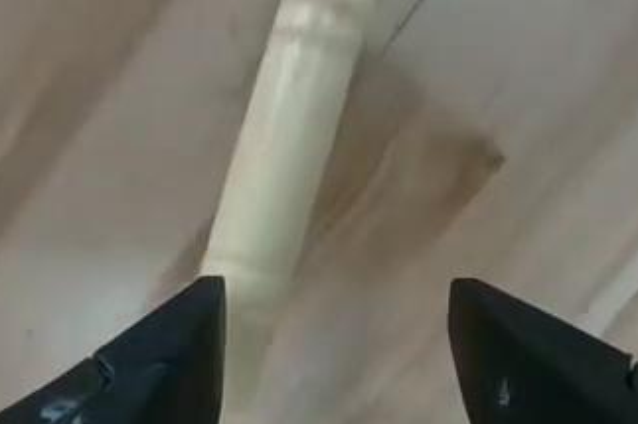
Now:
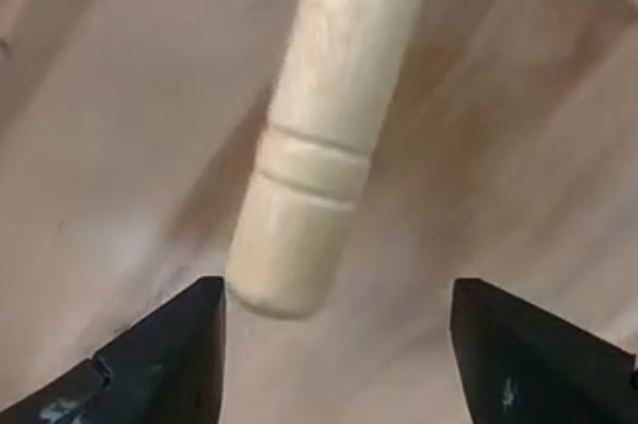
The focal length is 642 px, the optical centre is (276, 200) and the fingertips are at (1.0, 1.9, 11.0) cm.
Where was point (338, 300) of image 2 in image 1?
[273, 389]
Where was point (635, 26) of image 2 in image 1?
[499, 165]
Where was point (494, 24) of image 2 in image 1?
[386, 170]
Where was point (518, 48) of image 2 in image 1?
[407, 186]
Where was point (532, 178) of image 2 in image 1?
[428, 288]
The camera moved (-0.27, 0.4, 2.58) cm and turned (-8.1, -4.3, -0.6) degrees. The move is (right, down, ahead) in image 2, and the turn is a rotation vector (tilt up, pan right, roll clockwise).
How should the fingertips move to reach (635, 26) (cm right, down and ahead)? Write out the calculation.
Same point in image 1: (499, 165)
Lens distortion: small
Without the rotation = (499, 165) rotated by (8.1, 4.3, 0.6) degrees = (560, 73)
Disparity in x = 560 - 635 = -75 px
Pixels from centre = 560 - 276 = 284 px
Depth = (focal length * move right - pixels from centre * move ahead) / disparity = (642 * (-0.27) - 284 * 2.58) / (-75) = (-173.34 - 732.72) / (-75) = -906.06 / (-75) = 12.1 cm
Right of the camera = (x - centre x) * depth / focal length = (635 - 276) * 12.1 / 642 = 6.8 cm
Down from the camera = (y - centre y) * depth / focal length = (26 - 200) * 12.1 / 642 = -3.3 cm
From the fingertips = (right, down, depth) - fingertips = (6.8, -3.3, 12.1) - (1.0, 1.9, 11.0) = (5.8, -5.2, 1.1) cm
Between the fingers? no
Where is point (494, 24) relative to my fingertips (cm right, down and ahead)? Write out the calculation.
Same point in image 1: (386, 170)
Lens distortion: small
Without the rotation = (386, 170) rotated by (8.1, 4.3, 0.6) degrees = (440, 78)
Disparity in x = 440 - 494 = -54 px
Pixels from centre = 440 - 276 = 164 px
Depth = (focal length * move right - pixels from centre * move ahead) / disparity = (642 * (-0.27) - 164 * 2.58) / (-54) = (-173.34 - 423.12) / (-54) = -596.46 / (-54) = 11.0 cm
Right of the camera = (x - centre x) * depth / focal length = (494 - 276) * 11.0 / 642 = 3.7 cm
Down from the camera = (y - centre y) * depth / focal length = (24 - 200) * 11.0 / 642 = -3.0 cm
From the fingertips = (right, down, depth) - fingertips = (3.7, -3.0, 11.0) - (1.0, 1.9, 11.0) = (2.7, -4.9, 0.0) cm
Between the fingers? no
